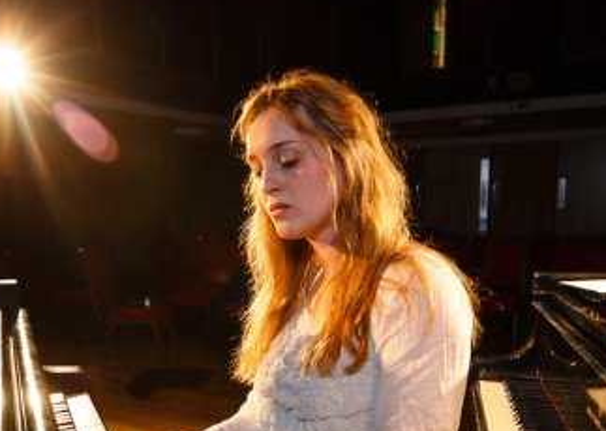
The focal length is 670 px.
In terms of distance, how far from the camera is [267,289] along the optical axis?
2.20 meters

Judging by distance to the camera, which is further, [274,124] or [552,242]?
[552,242]

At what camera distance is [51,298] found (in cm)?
882

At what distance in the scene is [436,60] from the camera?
1343 cm

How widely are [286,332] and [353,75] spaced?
12267 mm

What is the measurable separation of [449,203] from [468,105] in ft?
9.63

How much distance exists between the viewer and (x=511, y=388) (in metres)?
2.52

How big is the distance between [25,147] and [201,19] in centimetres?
429

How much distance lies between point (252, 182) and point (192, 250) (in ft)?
37.2

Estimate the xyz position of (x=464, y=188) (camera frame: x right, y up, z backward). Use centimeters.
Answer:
(342, 52, -1464)

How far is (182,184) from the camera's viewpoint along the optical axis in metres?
15.3

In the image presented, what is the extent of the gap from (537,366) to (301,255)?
47.7 inches

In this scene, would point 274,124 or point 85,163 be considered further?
point 85,163

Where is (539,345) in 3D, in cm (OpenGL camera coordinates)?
(98, -55, -276)

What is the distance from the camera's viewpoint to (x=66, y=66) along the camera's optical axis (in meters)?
11.0

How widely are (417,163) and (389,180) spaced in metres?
13.4

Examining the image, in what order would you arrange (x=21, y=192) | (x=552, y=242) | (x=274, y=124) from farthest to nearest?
(x=21, y=192) > (x=552, y=242) > (x=274, y=124)

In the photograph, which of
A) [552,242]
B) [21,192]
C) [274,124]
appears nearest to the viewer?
[274,124]

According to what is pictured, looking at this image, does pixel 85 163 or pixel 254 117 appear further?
pixel 85 163

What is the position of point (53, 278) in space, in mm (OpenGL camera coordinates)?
(-4723, -1212, -12708)

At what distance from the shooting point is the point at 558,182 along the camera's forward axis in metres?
13.7

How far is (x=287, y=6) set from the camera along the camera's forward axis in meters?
14.4

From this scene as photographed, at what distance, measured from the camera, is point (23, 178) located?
12.4 metres
